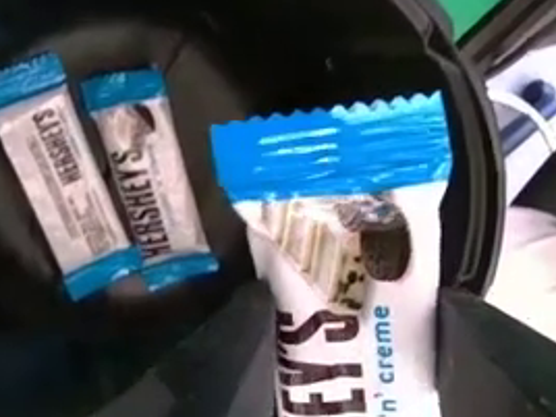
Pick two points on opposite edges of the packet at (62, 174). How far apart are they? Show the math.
Physical size: about 2.8 cm
Opposite edges: (25, 190), (94, 162)
Apparent size = sqrt((94 - 25)^2 + (190 - 162)^2) = 74 px
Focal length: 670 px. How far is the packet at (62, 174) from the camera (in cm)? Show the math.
Depth = focal length * physical size / apparent size = 670 * 2.8 / 74 = 25.4 cm
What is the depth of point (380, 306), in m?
0.10
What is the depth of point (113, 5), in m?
0.24
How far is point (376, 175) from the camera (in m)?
0.09
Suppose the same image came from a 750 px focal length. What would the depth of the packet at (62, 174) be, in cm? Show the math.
Depth = focal length * physical size / apparent size = 750 * 2.8 / 74 = 28.4 cm
